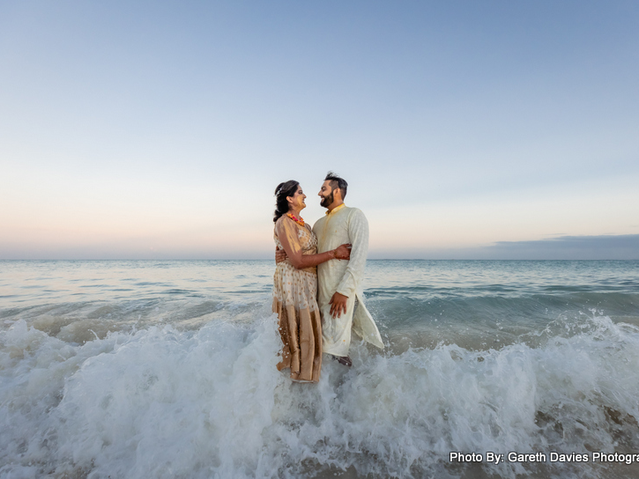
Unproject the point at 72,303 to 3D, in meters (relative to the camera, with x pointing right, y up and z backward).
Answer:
(-7.18, -1.87, -9.37)

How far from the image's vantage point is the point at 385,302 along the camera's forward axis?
9.00 m

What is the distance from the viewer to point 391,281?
1603cm

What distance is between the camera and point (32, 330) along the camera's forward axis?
524 cm

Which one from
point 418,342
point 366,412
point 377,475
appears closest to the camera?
point 377,475

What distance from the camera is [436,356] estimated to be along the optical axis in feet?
13.2

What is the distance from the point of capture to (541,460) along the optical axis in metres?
2.82

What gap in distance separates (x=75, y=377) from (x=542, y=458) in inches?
189

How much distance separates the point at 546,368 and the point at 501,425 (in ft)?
3.88

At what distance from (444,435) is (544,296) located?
27.5 feet

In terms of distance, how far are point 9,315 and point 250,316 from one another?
5.93 m

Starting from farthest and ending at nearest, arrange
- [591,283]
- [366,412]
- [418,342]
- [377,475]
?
[591,283] → [418,342] → [366,412] → [377,475]

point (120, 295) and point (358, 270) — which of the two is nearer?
point (358, 270)

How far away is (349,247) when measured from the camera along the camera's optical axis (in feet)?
12.1

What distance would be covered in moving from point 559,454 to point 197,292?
1147 cm

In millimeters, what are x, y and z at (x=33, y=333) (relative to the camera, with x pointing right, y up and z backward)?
(-4563, -1505, -5151)

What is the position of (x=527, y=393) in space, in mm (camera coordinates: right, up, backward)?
(2314, -1714, -3538)

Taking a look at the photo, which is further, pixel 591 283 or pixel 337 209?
pixel 591 283

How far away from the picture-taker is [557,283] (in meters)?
15.0

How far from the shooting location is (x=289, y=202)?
3705 millimetres

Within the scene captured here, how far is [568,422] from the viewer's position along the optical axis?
10.8 ft

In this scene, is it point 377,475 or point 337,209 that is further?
point 337,209

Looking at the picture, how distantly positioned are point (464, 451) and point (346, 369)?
1502 mm
